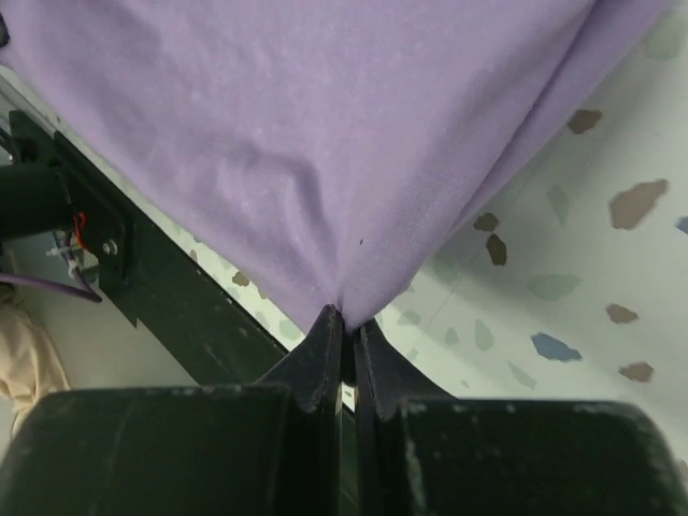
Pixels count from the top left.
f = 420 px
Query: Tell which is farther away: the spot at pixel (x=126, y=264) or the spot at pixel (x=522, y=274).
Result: Comparing the spot at pixel (x=126, y=264) with the spot at pixel (x=522, y=274), the object at greater depth is the spot at pixel (x=126, y=264).
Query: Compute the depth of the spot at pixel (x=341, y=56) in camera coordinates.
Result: The camera sees the spot at pixel (x=341, y=56) at a depth of 7.3 inches.
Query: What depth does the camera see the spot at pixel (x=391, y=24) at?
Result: From the lens, the spot at pixel (x=391, y=24) is about 6.6 inches away.
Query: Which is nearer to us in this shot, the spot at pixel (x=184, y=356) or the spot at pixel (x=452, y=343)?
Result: When the spot at pixel (x=184, y=356) and the spot at pixel (x=452, y=343) are compared by distance to the camera, the closer is the spot at pixel (x=452, y=343).
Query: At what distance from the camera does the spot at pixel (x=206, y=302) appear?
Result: Measured from the camera, the spot at pixel (x=206, y=302) is 12.6 inches away.
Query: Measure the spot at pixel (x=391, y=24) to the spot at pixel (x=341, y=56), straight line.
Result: The vector from the spot at pixel (x=391, y=24) to the spot at pixel (x=341, y=56) has a length of 1.1 inches.
